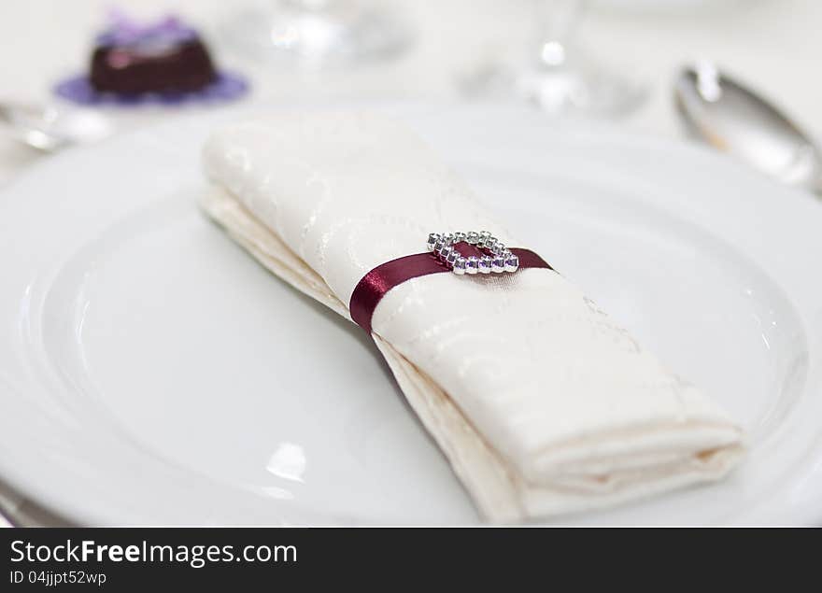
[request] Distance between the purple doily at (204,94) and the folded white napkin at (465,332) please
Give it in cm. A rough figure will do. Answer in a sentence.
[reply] The vector from the purple doily at (204,94) to the folded white napkin at (465,332) has a length of 32 cm.
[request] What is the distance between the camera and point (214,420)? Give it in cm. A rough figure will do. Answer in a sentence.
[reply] From the viewpoint of this photo, point (214,420) is 43 cm away.
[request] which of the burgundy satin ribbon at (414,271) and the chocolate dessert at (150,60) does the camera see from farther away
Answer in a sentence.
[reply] Of the burgundy satin ribbon at (414,271) and the chocolate dessert at (150,60), the one sitting further away is the chocolate dessert.
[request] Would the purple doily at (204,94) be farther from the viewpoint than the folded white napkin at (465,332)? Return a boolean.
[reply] true
